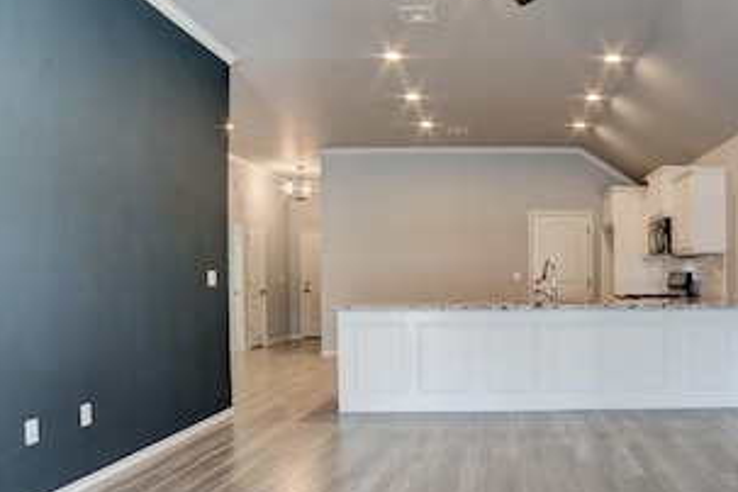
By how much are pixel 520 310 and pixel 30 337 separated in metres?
3.31

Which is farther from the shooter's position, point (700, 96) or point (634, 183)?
point (634, 183)

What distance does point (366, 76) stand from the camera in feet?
19.4

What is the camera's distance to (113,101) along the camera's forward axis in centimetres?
425

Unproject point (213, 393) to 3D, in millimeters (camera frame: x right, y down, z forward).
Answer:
(-1140, 1211, 5159)

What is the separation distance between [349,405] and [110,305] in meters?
2.06

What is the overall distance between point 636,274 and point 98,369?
5825 mm

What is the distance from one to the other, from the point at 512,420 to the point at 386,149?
211 inches

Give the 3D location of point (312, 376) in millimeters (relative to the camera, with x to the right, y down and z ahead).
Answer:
(-567, 1645, 7631)

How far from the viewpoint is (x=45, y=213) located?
3650 mm

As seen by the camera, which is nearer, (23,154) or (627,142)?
(23,154)

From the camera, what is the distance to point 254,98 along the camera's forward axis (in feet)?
22.2

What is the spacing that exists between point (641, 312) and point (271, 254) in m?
8.13

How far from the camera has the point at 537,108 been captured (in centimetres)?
655

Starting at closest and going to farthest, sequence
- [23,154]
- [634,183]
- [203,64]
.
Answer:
[23,154] → [203,64] → [634,183]

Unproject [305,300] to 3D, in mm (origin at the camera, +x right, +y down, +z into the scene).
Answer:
(-1089, 1206, 13032)

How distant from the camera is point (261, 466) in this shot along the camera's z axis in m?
3.92

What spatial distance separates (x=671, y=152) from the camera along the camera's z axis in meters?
6.24

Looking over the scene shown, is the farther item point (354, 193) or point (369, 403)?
point (354, 193)

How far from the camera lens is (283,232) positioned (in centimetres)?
1254

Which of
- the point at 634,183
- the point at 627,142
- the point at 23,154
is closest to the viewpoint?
the point at 23,154

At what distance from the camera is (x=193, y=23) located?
16.5 feet

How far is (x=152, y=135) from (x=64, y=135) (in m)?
0.80
